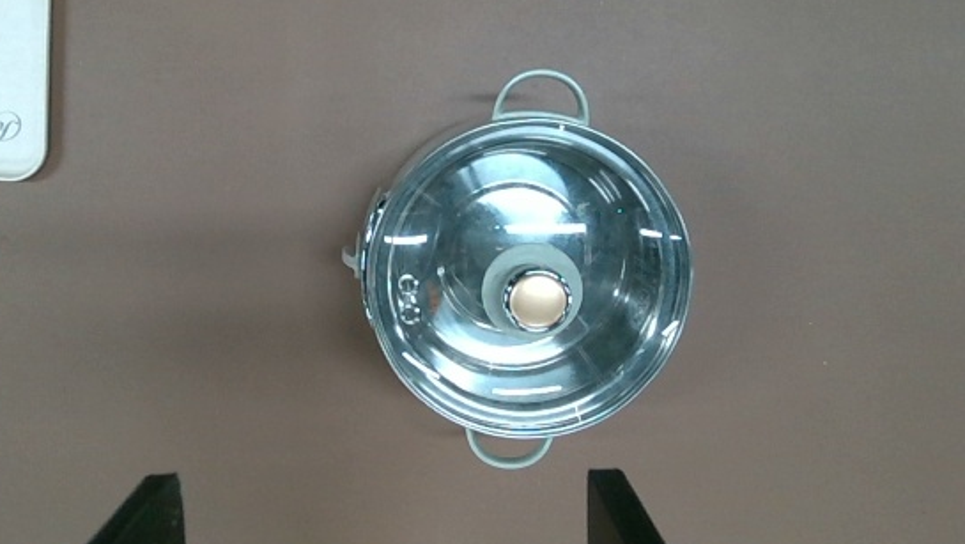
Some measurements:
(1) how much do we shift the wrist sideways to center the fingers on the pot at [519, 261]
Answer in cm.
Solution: 7.5 to the right
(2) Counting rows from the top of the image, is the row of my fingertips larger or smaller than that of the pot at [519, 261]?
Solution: larger
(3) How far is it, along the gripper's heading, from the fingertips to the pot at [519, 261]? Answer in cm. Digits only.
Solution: 31.7
